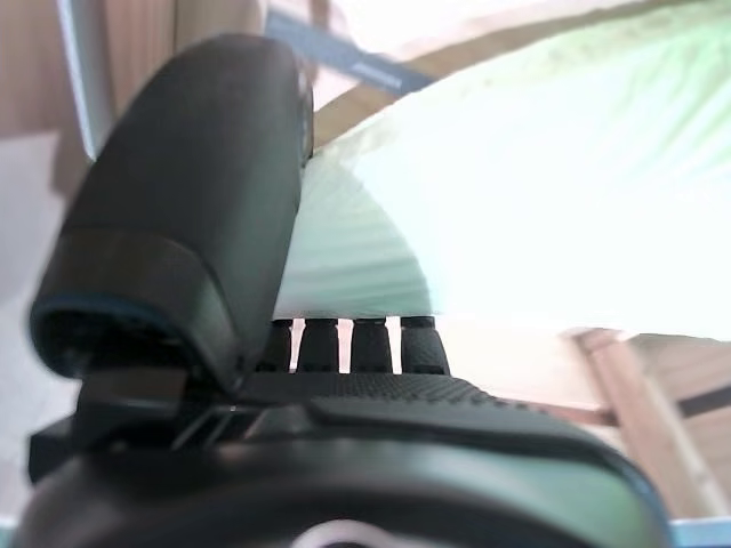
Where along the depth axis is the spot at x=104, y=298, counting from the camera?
48 mm

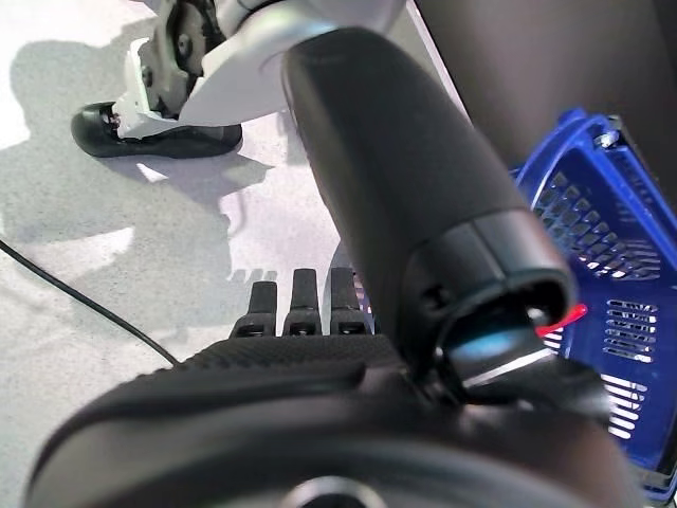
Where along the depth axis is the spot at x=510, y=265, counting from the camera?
50 mm

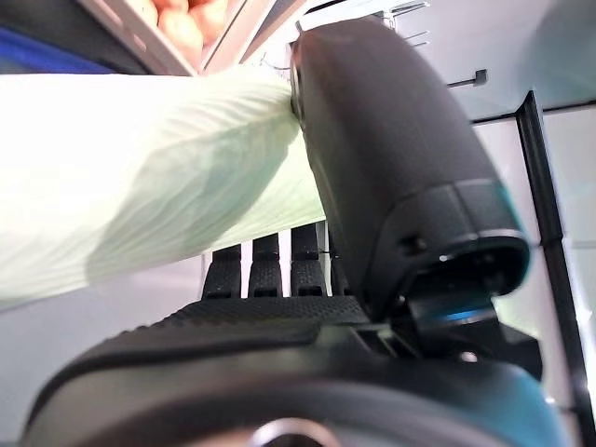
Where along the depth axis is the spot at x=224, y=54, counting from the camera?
449 mm

